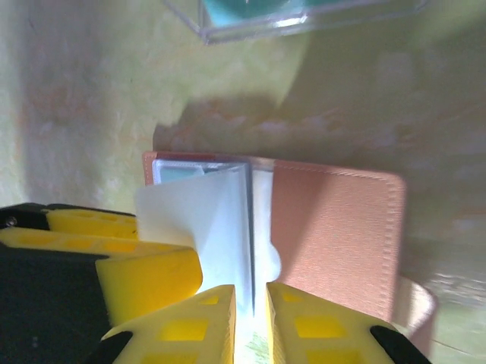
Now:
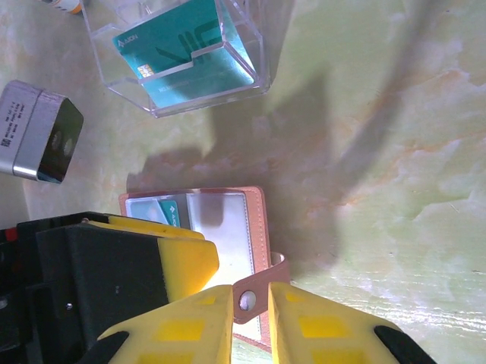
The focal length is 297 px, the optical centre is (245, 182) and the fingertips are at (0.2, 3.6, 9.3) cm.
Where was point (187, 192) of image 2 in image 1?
[248, 161]
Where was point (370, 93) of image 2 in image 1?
out of view
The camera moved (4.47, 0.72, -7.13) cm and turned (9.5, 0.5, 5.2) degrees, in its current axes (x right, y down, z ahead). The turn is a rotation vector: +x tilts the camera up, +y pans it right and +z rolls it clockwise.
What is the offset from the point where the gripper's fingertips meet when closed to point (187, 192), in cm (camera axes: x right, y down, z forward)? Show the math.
Same point in image 1: (248, 161)
Lens distortion: small
Corrected for the turn = (248, 161) rotated by (-9.5, -0.5, -5.2) degrees = (246, 210)
Parallax in x = 246 - 187 = 59 px
Pixels from centre = 246 - 245 = 1 px
Depth = (focal length × move right - pixels from centre × move ahead) / parallax = (297 × 4.47 - 1 × (-7.13)) / 59 = (1327.59 - (-7.13)) / 59 = 1334.72 / 59 = 22.6 cm
Right of the camera = (x - centre x) × depth / focal length = (187 - 245) × 22.6 / 297 = -4.4 cm
Down from the camera = (y - centre y) × depth / focal length = (192 - 182) × 22.6 / 297 = 0.8 cm
From the fingertips = (right, down, depth) - fingertips = (-4.4, 0.8, 22.6) - (0.2, 3.6, 9.3) = (-4.6, -2.8, 13.3) cm
Between the fingers? no
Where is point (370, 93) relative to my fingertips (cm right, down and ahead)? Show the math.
Same point in image 1: out of view, so can't triangulate
Depth by eye ≈ 15.9 cm
Right of the camera = (x - centre x) × depth / focal length = (370 - 245) × 15.9 / 297 = 6.7 cm
Down from the camera = (y - centre y) × depth / focal length = (93 - 182) × 15.9 / 297 = -4.8 cm
From the fingertips = (right, down, depth) - fingertips = (6.7, -4.8, 15.9) - (0.2, 3.6, 9.3) = (6.5, -8.4, 6.6) cm
Between the fingers? no
